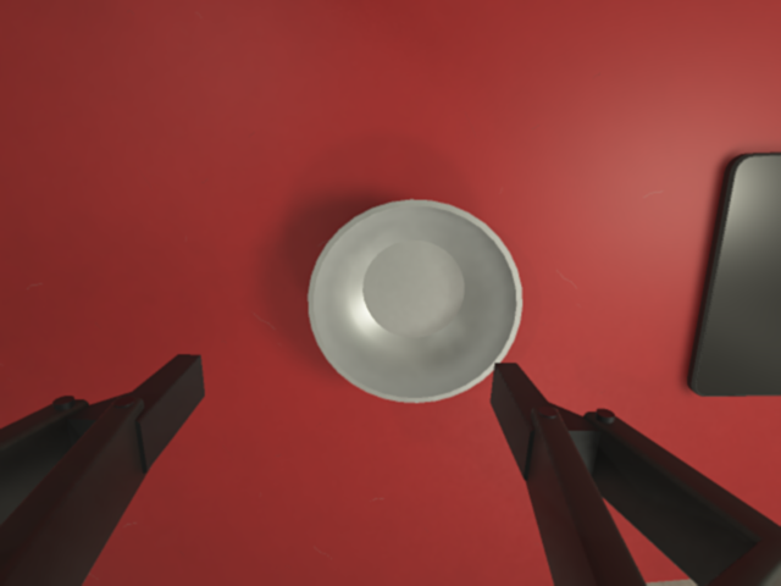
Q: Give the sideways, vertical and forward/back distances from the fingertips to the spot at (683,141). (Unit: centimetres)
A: The spot at (683,141) is 18.1 cm to the right, 8.0 cm up and 12.7 cm forward.
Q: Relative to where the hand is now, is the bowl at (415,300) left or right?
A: Right.
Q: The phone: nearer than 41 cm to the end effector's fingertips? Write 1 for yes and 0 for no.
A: 1
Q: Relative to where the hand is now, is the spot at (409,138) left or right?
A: Pretty sure it's right.
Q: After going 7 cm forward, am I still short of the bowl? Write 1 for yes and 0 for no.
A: 1
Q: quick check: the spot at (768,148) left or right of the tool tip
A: right
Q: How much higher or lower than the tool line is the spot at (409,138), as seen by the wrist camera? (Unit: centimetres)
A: Jog 8.2 cm up.
